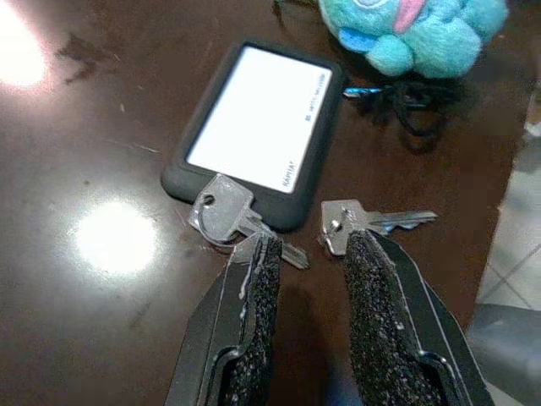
the surface at 27,315 to the surface at 42,43 dist (cm) = 14.6
direct distance the surface at 174,189–the surface at 60,196 (cm) = 4.8
the surface at 408,323 distance from lens (cm) = 6.9
the surface at 42,43 camera range (cm) = 18.6
distance the surface at 408,323 to the surface at 414,386 (cm) = 1.1
the surface at 27,315 z-depth (cm) = 12.4
the surface at 443,308 vs the surface at 60,196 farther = surface at 60,196
the surface at 174,189 z distance from camera (cm) = 14.9
